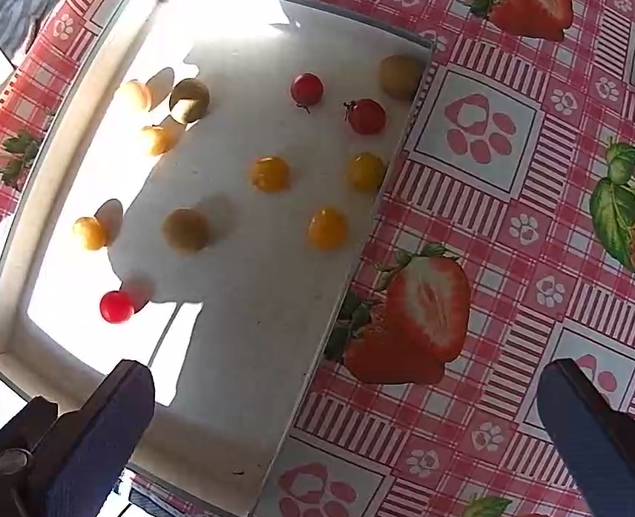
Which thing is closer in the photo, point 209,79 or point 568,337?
point 568,337

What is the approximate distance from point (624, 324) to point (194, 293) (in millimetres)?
269

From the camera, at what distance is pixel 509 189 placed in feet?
0.845

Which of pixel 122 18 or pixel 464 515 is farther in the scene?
pixel 122 18

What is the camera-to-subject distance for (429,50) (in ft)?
0.776

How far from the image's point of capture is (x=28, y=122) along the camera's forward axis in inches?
10.50

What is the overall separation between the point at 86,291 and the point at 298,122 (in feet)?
0.568

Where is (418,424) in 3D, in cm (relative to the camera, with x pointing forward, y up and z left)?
(24.9, -9.7, -5.7)

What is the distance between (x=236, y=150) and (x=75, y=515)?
232 millimetres

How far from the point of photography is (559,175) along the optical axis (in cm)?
25.5

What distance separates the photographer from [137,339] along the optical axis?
26.4 centimetres

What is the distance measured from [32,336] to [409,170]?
0.903 ft

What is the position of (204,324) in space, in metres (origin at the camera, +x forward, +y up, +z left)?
(0.262, -0.039, 0.067)

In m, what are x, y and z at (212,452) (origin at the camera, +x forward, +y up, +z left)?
(0.255, -0.118, 0.064)

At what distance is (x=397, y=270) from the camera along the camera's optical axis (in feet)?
0.852

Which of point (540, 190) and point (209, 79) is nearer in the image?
point (540, 190)

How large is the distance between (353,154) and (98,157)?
6.72 inches

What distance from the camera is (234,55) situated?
10.94 inches

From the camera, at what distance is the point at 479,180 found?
0.852 feet

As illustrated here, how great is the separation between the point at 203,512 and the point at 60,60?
0.318 meters

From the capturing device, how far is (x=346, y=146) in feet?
0.869
